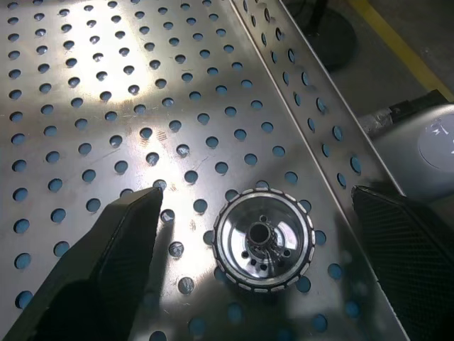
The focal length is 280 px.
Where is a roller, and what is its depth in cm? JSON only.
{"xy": [264, 239], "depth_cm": 9.4}
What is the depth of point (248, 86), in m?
0.153
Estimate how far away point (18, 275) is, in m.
0.106
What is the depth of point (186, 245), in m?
0.114
